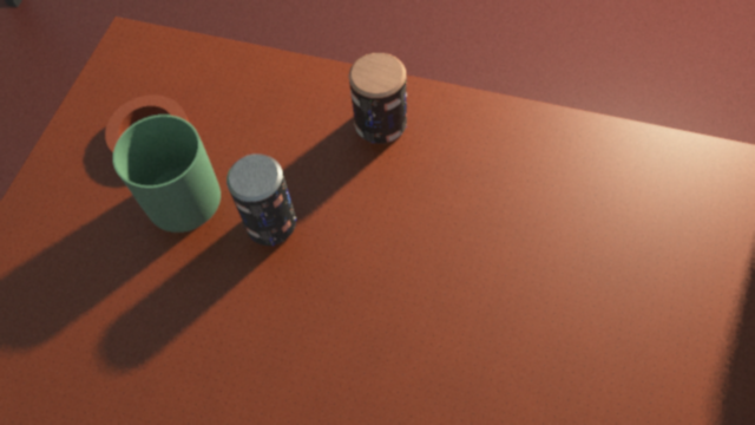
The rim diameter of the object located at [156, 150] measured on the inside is 0.101 meters.
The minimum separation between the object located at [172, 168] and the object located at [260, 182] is 0.044 meters.
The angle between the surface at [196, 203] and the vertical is 1°.
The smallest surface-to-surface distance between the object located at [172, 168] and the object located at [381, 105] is 0.201 meters.
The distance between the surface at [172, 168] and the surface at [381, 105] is 0.303 meters.
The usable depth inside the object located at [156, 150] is 0.111 meters.
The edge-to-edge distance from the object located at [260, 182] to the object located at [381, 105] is 0.144 meters.
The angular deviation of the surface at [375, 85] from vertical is 90°.
